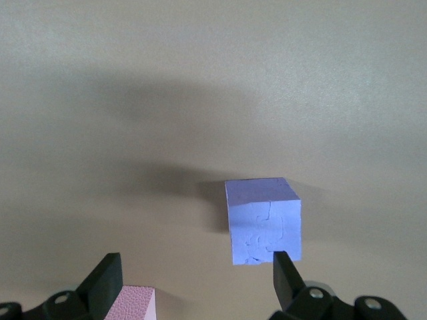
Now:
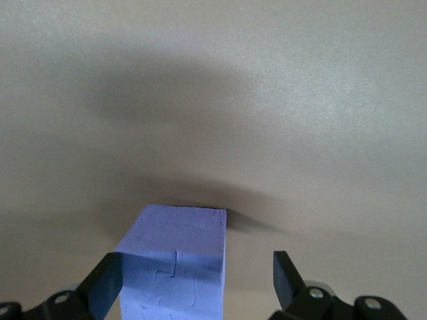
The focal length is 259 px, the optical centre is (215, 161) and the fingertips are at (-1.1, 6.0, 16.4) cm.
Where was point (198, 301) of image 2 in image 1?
[285, 235]
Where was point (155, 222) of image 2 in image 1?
[241, 189]
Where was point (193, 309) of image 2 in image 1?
[281, 240]
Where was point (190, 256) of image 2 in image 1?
[279, 203]
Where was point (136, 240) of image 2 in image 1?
[238, 199]
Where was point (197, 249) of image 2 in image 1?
[282, 198]
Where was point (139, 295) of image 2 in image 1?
[245, 235]
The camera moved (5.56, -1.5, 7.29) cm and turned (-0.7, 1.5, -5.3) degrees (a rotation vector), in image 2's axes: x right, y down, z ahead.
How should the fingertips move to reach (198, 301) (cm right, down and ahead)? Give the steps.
Same point in image 1: (285, 235)
Lens distortion: small
Without the rotation = (285, 235) rotated by (0.7, -1.5, 5.3) degrees = (271, 237)
Shift in x = 271 - 198 = 73 px
Pixels from centre = 271 - 215 = 56 px
Depth = (focal length * move right - pixels from centre * move ahead) / shift = (259 * 5.56 - 56 * 7.29) / 73 = (1440.04 - 408.24) / 73 = 1031.8 / 73 = 14.1 cm
Right of the camera = (x - centre x) * depth / focal length = (198 - 215) * 14.1 / 259 = -0.9 cm
Down from the camera = (y - centre y) * depth / focal length = (301 - 161) * 14.1 / 259 = 7.6 cm
From the fingertips = (right, down, depth) - fingertips = (-0.9, 7.6, 14.1) - (-1.1, 6.0, 16.4) = (0.2, 1.6, -2.3) cm
If I closed now, would that point be between the fingertips? maybe
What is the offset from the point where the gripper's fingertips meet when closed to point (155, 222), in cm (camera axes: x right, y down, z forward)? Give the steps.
Same point in image 1: (241, 189)
Lens distortion: small
Without the rotation = (241, 189) rotated by (0.7, -1.5, 5.3) degrees = (232, 188)
Shift in x = 232 - 155 = 77 px
Pixels from centre = 232 - 215 = 17 px
Depth = (focal length * move right - pixels from centre * move ahead) / shift = (259 * 5.56 - 17 * 7.29) / 77 = (1440.04 - 123.93) / 77 = 1316.11 / 77 = 17.1 cm
Right of the camera = (x - centre x) * depth / focal length = (155 - 215) * 17.1 / 259 = -4.0 cm
Down from the camera = (y - centre y) * depth / focal length = (222 - 161) * 17.1 / 259 = 4.0 cm
From the fingertips = (right, down, depth) - fingertips = (-4.0, 4.0, 17.1) - (-1.1, 6.0, 16.4) = (-2.9, -2.0, 0.7) cm
If I closed now, would that point be between the fingertips? no
